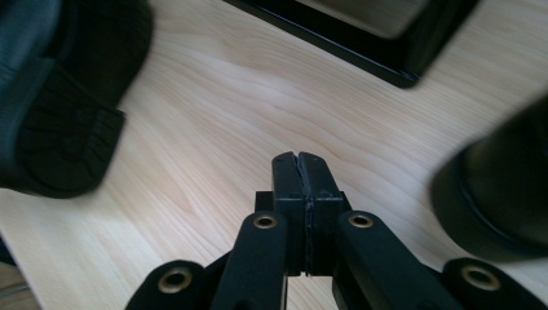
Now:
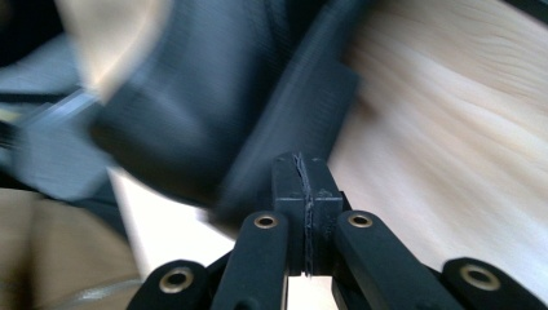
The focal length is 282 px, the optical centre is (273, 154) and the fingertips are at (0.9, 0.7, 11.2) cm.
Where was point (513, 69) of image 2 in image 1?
[264, 55]
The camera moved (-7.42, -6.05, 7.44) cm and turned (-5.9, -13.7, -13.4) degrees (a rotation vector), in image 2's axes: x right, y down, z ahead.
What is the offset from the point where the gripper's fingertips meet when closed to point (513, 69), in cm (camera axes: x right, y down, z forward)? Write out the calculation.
Same point in image 1: (264, 55)
Lens distortion: small
Without the rotation = (264, 55) rotated by (5.9, 13.7, 13.4) degrees = (362, 26)
Shift in x = 362 - 513 = -151 px
Pixels from centre = 362 - 273 = 89 px
Depth = (focal length * move right - pixels from centre * move ahead) / shift = (282 * (-7.42) - 89 * 7.44) / (-151) = (-2092.44 - 662.16) / (-151) = -2754.6 / (-151) = 18.2 cm
Right of the camera ~ 15.7 cm
Down from the camera ~ -5.6 cm
From the fingertips = (right, down, depth) - fingertips = (15.7, -5.6, 18.2) - (0.9, 0.7, 11.2) = (14.8, -6.3, 7.0) cm
Would the fingertips close on that exact spot? no
